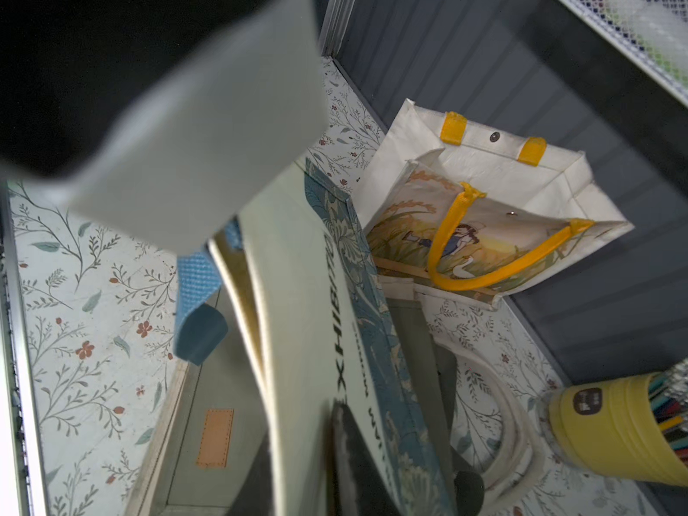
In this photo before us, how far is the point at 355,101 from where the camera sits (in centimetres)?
74.2

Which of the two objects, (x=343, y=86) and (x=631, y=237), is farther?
(x=343, y=86)

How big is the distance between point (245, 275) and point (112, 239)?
0.44 meters

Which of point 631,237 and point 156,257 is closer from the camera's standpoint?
point 156,257

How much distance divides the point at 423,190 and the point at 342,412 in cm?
32.1

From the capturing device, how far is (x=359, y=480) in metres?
0.07

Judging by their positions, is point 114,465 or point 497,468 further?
point 497,468

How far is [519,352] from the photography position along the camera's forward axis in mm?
558

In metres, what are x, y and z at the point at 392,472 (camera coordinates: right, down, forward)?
(0.018, 0.077, 0.115)

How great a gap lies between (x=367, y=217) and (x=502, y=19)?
0.40 metres

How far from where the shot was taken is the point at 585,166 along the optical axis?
456 mm

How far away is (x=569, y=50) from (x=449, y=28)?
216mm

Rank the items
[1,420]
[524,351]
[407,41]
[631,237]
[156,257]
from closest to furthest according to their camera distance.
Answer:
[1,420] < [156,257] < [631,237] < [524,351] < [407,41]

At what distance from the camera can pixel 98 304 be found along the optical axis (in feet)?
1.14

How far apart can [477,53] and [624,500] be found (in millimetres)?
720

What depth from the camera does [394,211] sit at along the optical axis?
1.332ft

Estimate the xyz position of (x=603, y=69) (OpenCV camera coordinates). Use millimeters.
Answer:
(356, -242, 436)

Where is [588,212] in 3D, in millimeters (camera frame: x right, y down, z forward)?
(331, -59, 432)

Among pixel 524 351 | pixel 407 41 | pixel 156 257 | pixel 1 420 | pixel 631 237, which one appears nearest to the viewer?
pixel 1 420

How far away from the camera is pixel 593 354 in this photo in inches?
21.86

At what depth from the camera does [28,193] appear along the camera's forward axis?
14.64 inches

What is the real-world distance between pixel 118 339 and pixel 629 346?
755mm

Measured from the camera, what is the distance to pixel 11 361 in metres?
0.29
